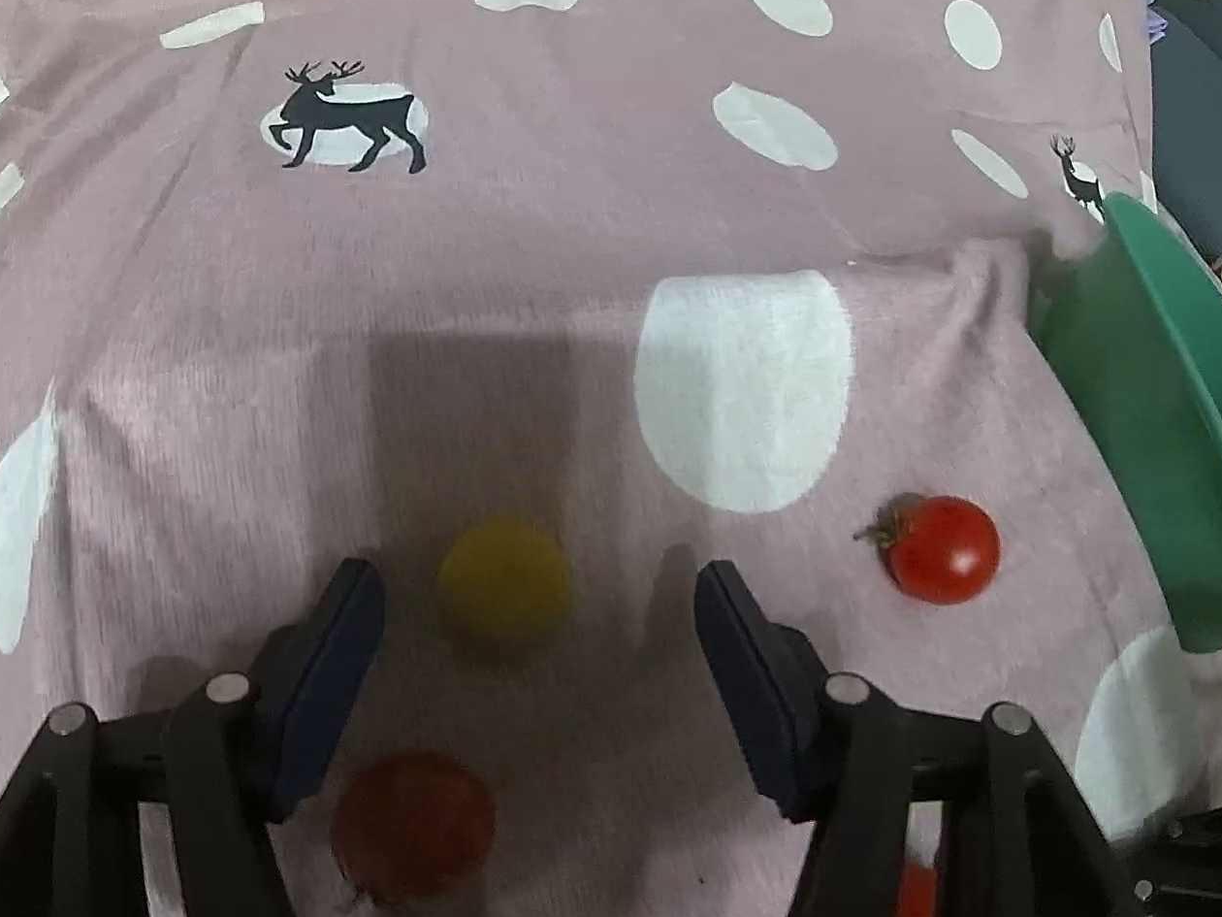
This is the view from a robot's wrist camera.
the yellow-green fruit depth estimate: 11 cm
